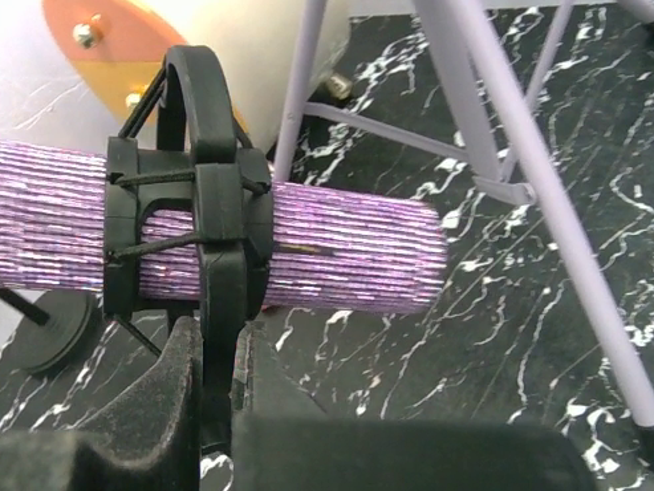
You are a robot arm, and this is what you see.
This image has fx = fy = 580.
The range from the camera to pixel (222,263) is 125 mm.
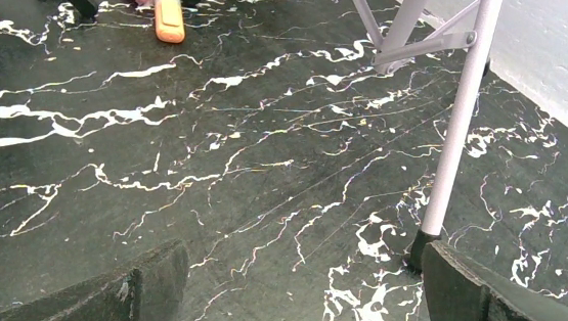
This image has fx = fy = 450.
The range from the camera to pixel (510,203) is 387 mm.
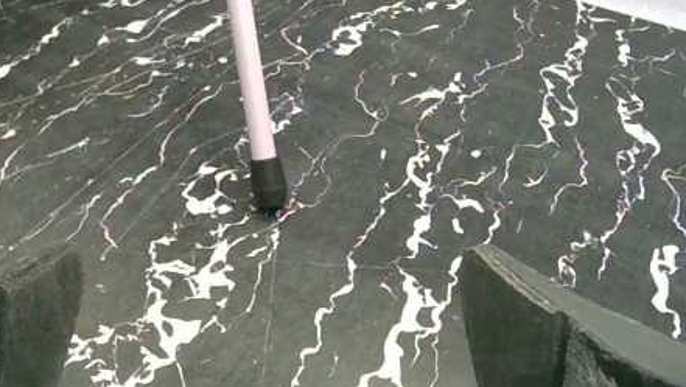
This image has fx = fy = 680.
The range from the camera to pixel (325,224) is 370 mm.
